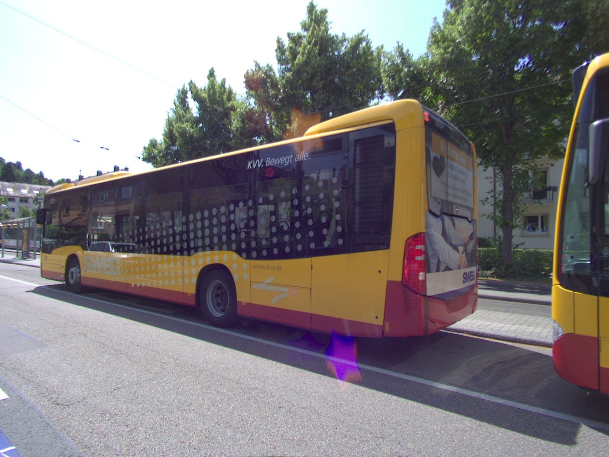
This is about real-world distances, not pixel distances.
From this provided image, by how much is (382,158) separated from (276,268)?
201 cm

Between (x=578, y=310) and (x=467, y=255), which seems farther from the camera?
(x=578, y=310)

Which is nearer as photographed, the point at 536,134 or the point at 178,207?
the point at 178,207

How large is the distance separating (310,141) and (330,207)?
4.03 ft

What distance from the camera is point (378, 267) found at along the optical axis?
4.35 m

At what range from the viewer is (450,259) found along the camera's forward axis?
468 cm

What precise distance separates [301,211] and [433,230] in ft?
5.72

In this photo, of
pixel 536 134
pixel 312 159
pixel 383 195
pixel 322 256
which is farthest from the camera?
pixel 536 134

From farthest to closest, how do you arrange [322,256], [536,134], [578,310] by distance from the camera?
[536,134]
[578,310]
[322,256]

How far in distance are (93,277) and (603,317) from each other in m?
11.2

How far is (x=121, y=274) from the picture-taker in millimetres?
7908

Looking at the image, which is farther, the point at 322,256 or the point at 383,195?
the point at 322,256

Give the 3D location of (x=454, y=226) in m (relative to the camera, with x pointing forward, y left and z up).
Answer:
(4.85, -1.85, 0.02)

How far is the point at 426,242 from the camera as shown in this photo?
4.24 meters

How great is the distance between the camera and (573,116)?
3.20 metres

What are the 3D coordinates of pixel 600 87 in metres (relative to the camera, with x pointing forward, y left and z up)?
(3.12, -2.30, 1.07)

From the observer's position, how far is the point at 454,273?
481 cm

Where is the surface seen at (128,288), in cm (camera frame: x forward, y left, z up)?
(775, 371, -122)

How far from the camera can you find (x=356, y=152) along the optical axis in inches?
184

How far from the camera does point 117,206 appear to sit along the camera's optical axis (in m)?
9.80

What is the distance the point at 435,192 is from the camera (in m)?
4.45

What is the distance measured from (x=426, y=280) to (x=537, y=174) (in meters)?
14.8

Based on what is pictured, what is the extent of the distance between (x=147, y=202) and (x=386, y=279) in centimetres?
834
